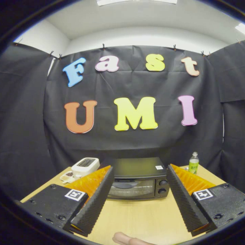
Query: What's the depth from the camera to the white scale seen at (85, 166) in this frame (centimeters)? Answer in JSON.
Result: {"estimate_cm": 58.1}
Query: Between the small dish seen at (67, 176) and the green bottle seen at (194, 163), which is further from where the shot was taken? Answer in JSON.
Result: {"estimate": "small dish"}
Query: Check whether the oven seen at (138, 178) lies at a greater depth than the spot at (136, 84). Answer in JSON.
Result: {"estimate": false}
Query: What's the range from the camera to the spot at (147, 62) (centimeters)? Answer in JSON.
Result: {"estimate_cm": 98.1}
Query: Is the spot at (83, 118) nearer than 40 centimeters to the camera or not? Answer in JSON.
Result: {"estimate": false}
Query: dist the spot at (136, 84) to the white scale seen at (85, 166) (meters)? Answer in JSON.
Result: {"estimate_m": 0.856}
